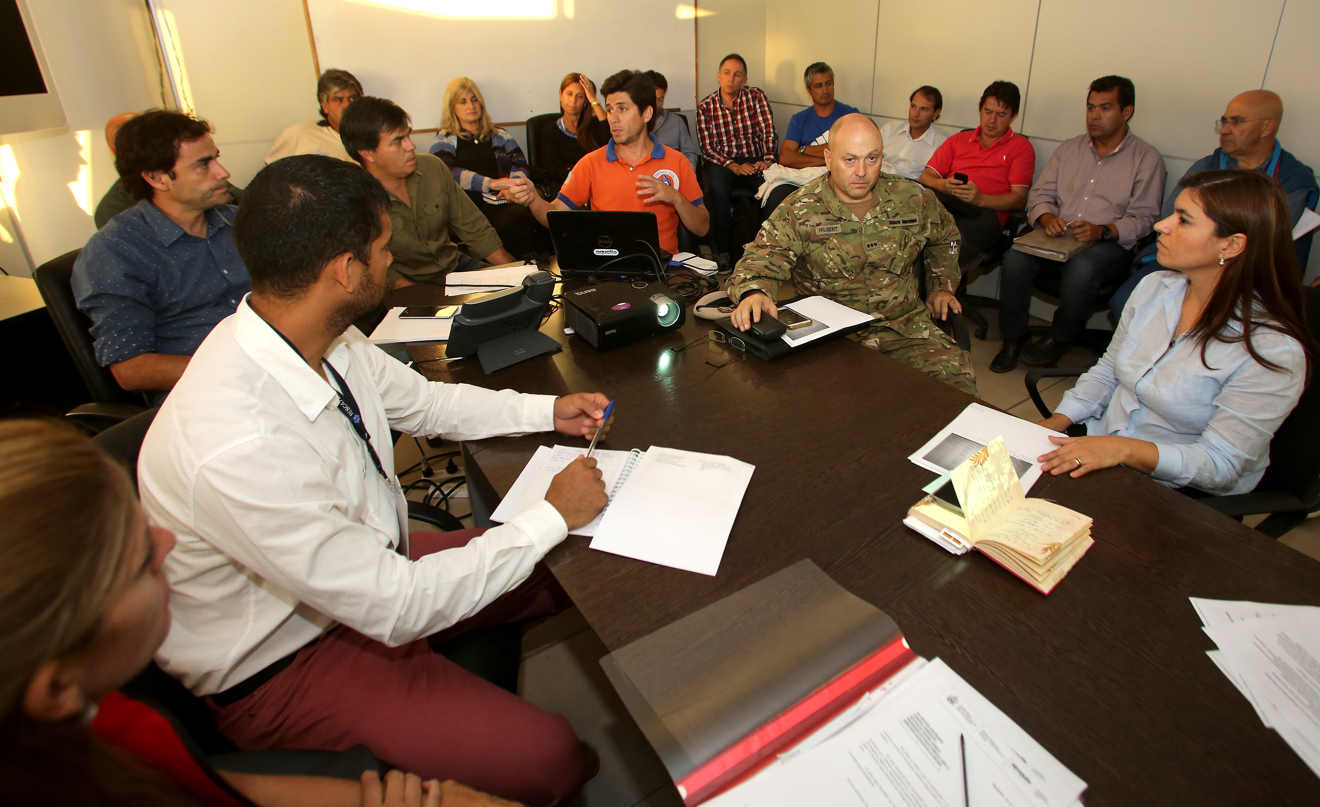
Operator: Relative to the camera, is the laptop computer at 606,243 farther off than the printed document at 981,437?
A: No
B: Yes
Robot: B
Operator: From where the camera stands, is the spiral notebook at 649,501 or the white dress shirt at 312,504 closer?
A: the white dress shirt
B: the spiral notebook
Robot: A
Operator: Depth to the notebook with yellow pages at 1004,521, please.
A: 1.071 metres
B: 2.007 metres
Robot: A
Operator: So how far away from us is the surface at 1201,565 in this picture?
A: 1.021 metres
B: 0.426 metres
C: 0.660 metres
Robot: A
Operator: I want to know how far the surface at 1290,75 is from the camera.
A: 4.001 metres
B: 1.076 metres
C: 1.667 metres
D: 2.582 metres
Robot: D
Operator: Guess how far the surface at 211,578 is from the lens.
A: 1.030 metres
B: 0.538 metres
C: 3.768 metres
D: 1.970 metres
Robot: A
